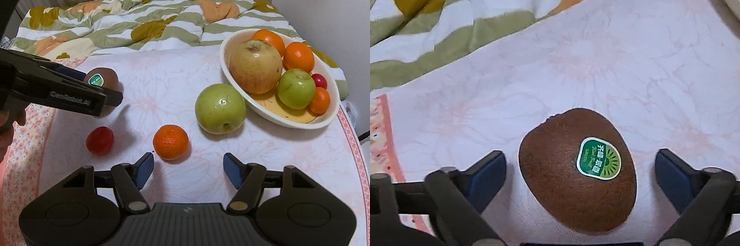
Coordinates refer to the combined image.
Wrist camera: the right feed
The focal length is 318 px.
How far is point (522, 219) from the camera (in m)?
0.157
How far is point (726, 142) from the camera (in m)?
0.185
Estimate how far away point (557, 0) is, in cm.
49.8
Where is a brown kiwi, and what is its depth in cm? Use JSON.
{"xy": [577, 170], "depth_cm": 13.4}
